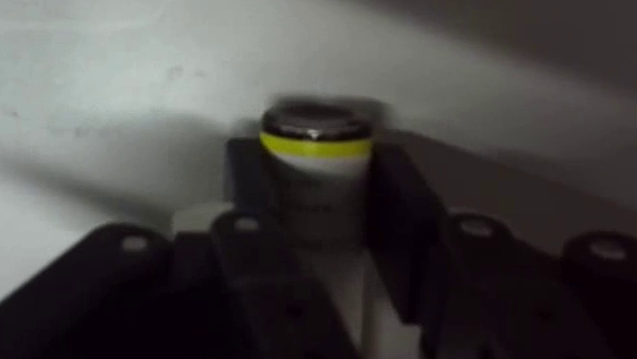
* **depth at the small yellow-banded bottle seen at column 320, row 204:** 16.1 cm
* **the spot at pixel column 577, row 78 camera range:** 18.6 cm
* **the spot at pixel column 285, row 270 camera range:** 11.6 cm
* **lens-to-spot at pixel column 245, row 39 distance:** 17.6 cm
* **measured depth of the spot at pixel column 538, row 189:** 19.1 cm
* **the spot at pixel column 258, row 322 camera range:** 9.8 cm
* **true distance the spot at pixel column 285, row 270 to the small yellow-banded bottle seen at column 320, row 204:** 4.6 cm
